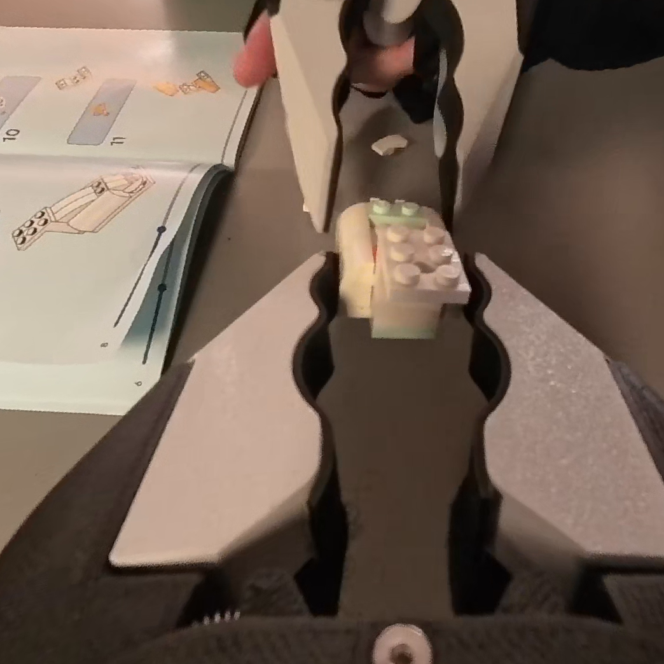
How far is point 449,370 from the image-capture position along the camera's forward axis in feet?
0.597

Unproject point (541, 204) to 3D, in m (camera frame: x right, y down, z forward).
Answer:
(0.097, -0.058, 0.219)

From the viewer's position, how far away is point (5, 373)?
199 mm

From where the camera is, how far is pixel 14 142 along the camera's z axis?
0.888 feet

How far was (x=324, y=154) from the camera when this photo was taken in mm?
150

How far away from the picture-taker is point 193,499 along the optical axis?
7.4 centimetres

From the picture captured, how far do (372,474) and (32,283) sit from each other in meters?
0.131

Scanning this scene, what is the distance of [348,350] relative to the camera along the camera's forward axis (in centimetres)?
19.2

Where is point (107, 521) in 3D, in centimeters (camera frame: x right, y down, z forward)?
(-2.8, 2.4, 7.3)

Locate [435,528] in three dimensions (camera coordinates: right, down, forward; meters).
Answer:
(0.033, 0.060, 0.155)

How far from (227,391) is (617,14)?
1.032ft

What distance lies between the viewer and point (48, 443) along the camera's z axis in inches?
7.37

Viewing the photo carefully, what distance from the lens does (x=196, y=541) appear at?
6.9 cm

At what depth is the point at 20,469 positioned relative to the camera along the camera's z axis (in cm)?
18.4

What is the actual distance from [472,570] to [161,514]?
10.8cm
